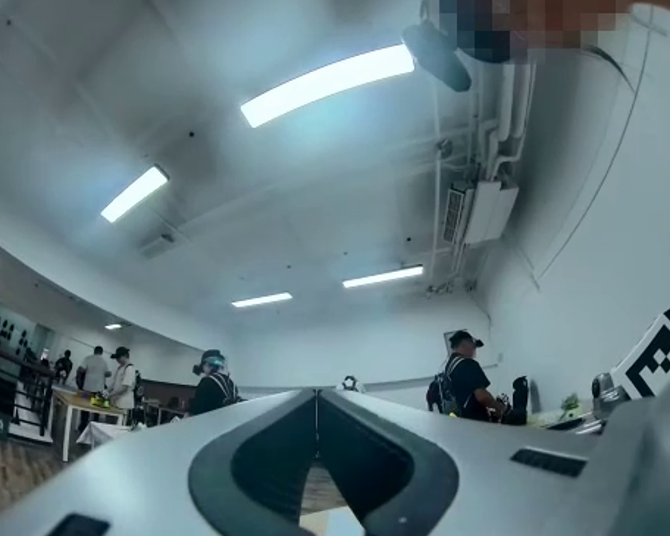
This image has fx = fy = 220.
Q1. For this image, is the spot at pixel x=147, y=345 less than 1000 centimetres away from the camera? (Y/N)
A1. Y

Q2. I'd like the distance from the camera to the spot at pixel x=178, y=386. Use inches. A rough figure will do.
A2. 200 inches

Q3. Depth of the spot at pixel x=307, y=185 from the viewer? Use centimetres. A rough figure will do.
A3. 281 centimetres

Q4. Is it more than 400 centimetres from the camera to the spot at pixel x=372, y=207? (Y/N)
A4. N

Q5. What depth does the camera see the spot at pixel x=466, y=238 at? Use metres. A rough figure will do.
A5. 2.78 metres

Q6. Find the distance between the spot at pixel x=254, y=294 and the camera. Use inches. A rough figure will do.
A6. 194 inches

